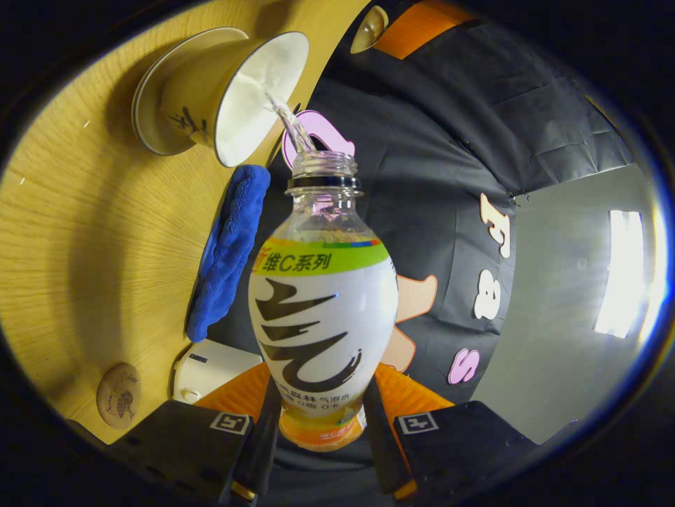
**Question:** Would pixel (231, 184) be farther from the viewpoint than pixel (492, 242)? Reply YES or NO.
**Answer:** NO.

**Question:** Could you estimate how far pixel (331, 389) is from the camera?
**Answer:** Approx. 7.7 centimetres.

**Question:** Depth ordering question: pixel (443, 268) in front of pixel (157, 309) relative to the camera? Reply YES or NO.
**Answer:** NO.

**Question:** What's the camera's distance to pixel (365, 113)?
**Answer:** Approx. 71.2 centimetres.

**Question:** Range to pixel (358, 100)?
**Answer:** Approx. 68.9 centimetres.

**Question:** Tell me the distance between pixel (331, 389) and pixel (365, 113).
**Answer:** Approx. 93.6 centimetres.

